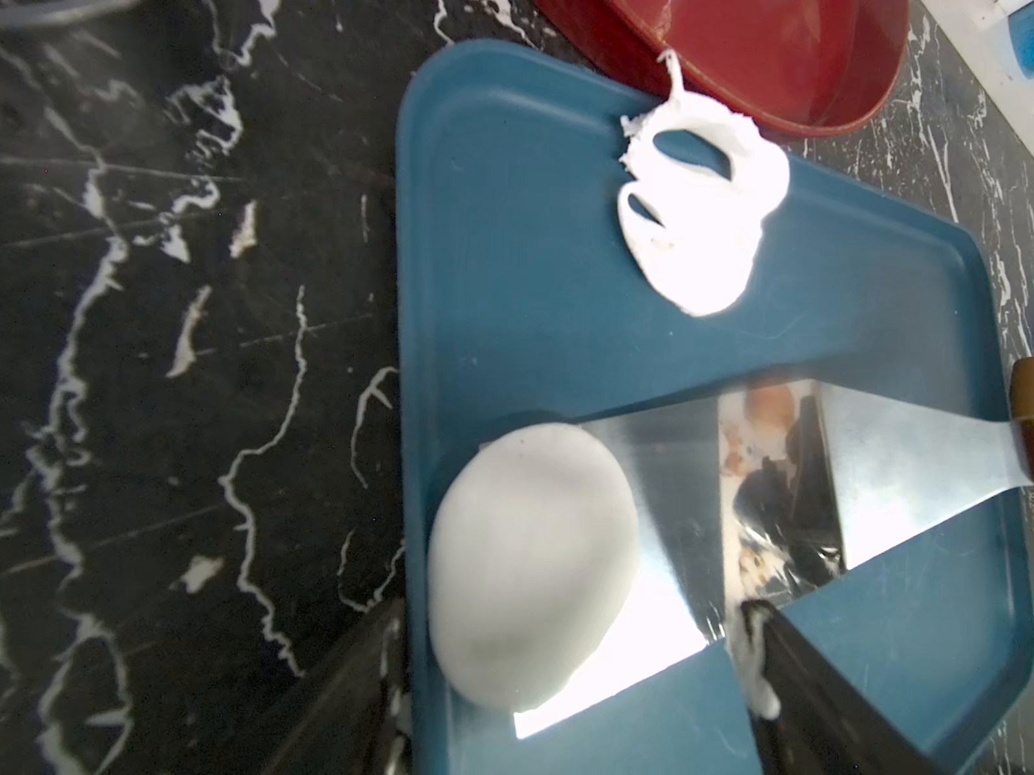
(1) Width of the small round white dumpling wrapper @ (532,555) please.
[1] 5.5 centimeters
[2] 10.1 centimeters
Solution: [1] 5.5 centimeters
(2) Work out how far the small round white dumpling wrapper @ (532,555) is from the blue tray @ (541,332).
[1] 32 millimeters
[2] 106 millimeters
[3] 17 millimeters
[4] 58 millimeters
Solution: [4] 58 millimeters
